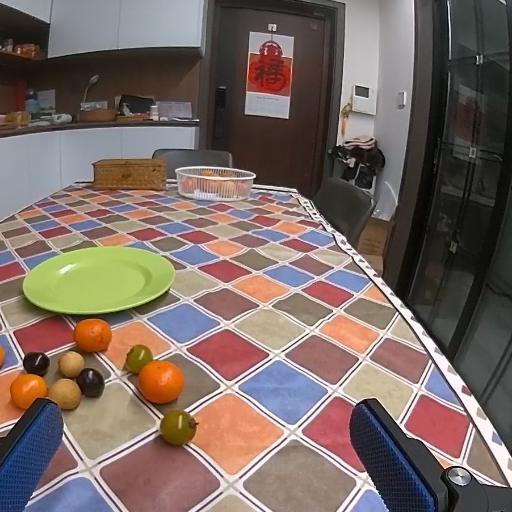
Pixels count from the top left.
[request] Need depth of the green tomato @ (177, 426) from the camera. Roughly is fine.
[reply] 25 cm
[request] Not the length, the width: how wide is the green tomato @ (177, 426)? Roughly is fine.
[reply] 3 cm
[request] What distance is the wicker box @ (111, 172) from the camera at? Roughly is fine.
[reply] 111 cm
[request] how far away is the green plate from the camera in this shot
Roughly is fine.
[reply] 50 cm
